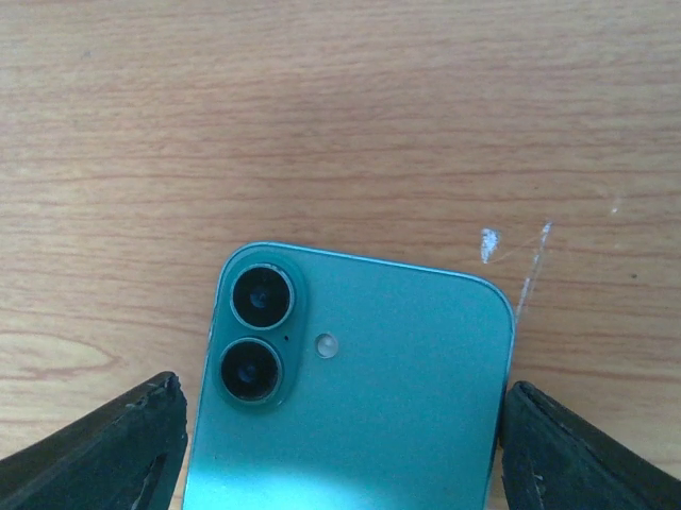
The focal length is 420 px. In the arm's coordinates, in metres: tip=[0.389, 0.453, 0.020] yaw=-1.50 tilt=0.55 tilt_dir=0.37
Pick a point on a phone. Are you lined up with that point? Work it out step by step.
Phone: pixel (353, 388)
Going straight down, the gripper lands at: (347, 393)
Offset right in the picture ~ 0.001 m
Offset up in the picture ~ 0.002 m
Picture right, in the arm's axes = (cos(yaw), sin(yaw)) = (cos(-1.50), sin(-1.50)) = (0.071, -0.997)
Picture up, in the arm's axes = (-sin(yaw), cos(yaw)) = (0.997, 0.071)
Move = offset right * picture right + offset up * picture up = 0.001 * (0.071, -0.997) + 0.002 * (0.997, 0.071) = (0.002, -0.001) m
New position = tip + move = (0.389, 0.453) + (0.002, -0.001) = (0.391, 0.452) m
Distance to move = sqrt(0.002**2 + (-0.001)**2) = 0.002 m
Lined up (within 0.02 m)? 0.002 < 0.02, so yes
